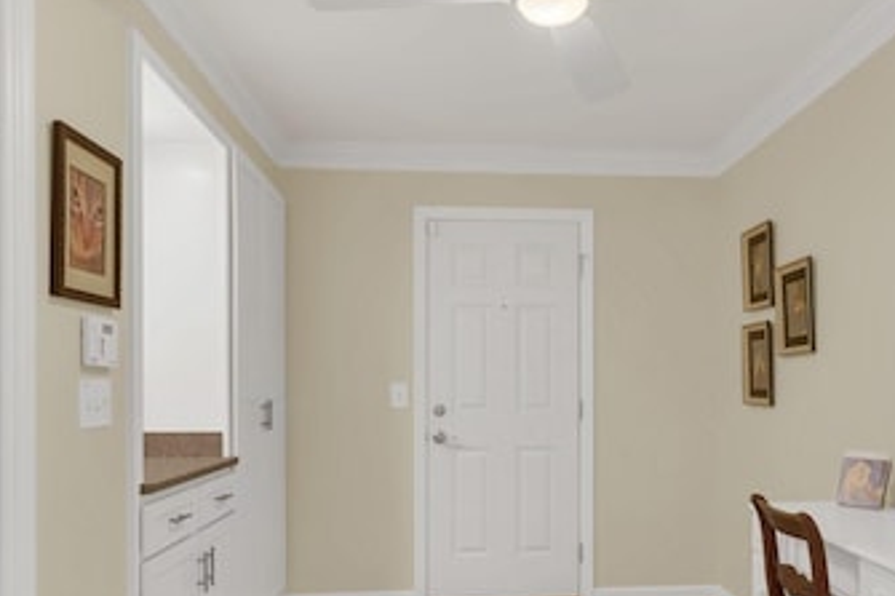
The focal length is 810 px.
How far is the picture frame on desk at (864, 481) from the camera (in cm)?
270.9
